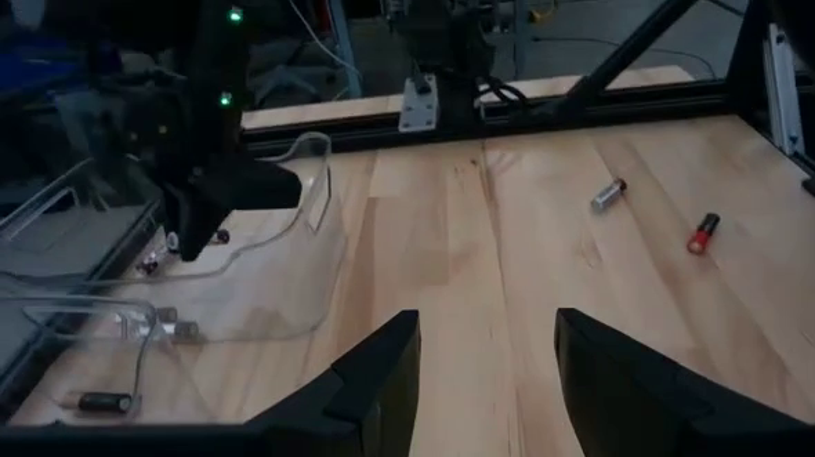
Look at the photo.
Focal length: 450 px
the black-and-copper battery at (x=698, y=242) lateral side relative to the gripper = Right.
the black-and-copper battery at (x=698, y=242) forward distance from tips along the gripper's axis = 0.279 m.
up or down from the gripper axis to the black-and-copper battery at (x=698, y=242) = Down.
